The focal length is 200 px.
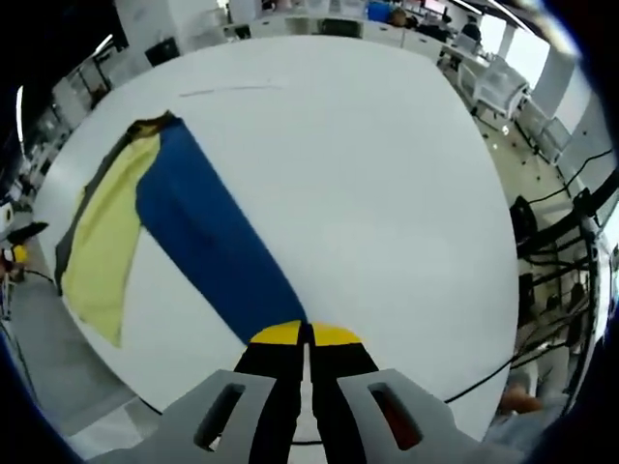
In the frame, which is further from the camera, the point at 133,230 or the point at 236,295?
the point at 133,230

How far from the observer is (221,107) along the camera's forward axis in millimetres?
320

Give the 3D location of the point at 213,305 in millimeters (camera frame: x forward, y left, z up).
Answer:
(177, 91, -72)

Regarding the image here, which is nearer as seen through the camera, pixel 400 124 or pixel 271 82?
pixel 400 124

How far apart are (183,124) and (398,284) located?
43.6cm

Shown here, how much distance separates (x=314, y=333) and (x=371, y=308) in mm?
96

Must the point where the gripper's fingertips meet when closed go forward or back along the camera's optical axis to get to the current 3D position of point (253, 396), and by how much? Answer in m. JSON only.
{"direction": "back", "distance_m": 0.078}

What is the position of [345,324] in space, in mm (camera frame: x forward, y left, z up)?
(168, -35, -82)

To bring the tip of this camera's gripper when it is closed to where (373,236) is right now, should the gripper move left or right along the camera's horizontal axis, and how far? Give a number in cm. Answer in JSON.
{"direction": "right", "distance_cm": 5.7}

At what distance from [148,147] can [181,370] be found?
0.370 metres

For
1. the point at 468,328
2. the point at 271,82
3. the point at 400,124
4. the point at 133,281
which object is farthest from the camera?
the point at 271,82

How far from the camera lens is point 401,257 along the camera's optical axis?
0.623ft

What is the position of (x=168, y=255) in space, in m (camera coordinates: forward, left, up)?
(0.200, 0.160, -0.027)

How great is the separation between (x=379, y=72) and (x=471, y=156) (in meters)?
0.311

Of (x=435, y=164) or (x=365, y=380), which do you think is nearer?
(x=365, y=380)

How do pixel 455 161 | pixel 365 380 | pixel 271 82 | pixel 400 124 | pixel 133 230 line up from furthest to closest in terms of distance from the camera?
pixel 271 82 > pixel 400 124 > pixel 455 161 > pixel 133 230 > pixel 365 380

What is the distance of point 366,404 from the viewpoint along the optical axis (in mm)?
45

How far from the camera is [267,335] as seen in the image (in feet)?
0.308

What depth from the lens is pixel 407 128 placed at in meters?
0.274

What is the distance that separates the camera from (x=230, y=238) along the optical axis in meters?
0.204

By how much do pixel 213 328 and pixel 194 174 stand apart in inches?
7.75

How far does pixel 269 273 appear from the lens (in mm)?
187

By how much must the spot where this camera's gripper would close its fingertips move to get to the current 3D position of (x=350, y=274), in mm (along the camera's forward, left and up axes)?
(59, -30, 16)

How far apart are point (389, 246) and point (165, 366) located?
10.83 inches

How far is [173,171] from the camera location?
9.73 inches

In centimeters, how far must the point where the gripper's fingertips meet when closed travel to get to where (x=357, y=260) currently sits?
8.0

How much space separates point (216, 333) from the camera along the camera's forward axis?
16.6 cm
